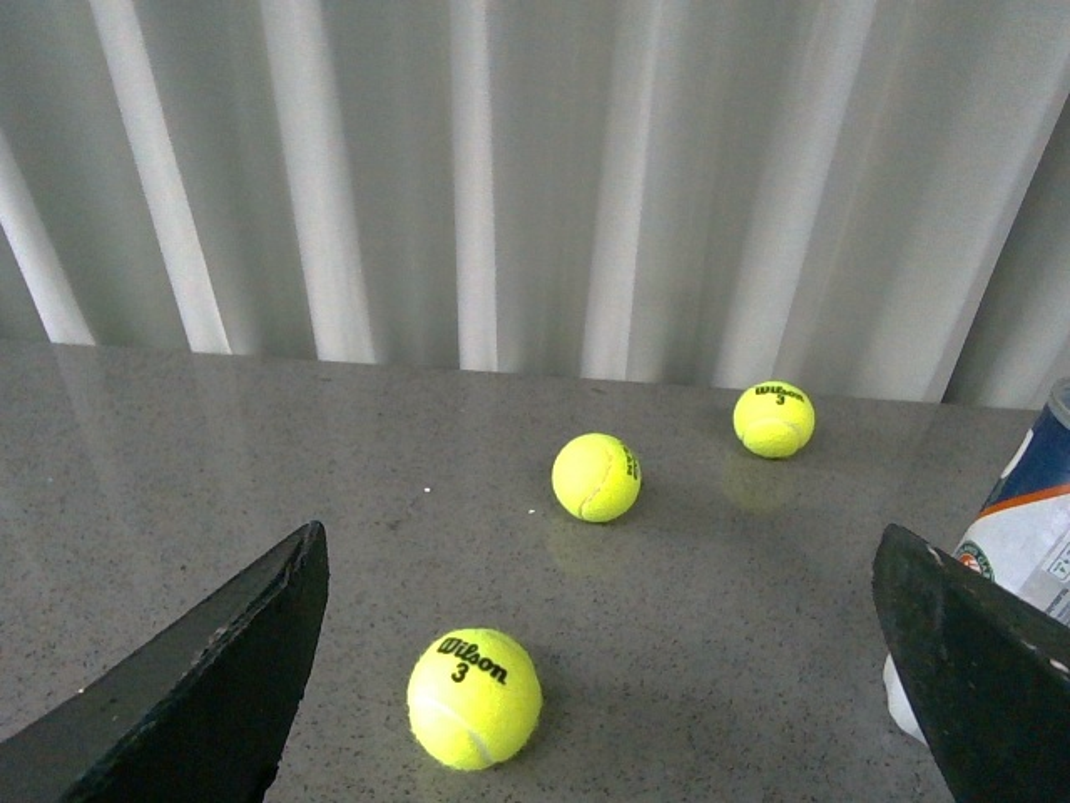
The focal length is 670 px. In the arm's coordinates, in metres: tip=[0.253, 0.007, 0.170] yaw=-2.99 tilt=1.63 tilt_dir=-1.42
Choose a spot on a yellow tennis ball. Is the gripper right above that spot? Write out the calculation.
Yellow tennis ball: pixel (473, 685)
Going straight down, the gripper lands: below the picture
Gap right in the picture ~ -0.032 m
Gap up in the picture ~ 0.152 m
Picture right, in the arm's axes = (cos(yaw), sin(yaw)) = (cos(-2.99), sin(-2.99)) = (-0.989, -0.151)
Picture up, in the arm's axes = (-sin(yaw), cos(yaw)) = (0.151, -0.989)
Move = gap right * picture right + gap up * picture up = -0.032 * (-0.989, -0.151) + 0.152 * (0.151, -0.989) = (0.055, -0.145) m
Target = tip + move = (0.253, 0.007) + (0.055, -0.145) = (0.308, -0.138) m
Length of the move = sqrt(0.055**2 + (-0.145)**2) = 0.155 m
Lined up (within 0.02 m)? 0.155 >= 0.02, so no
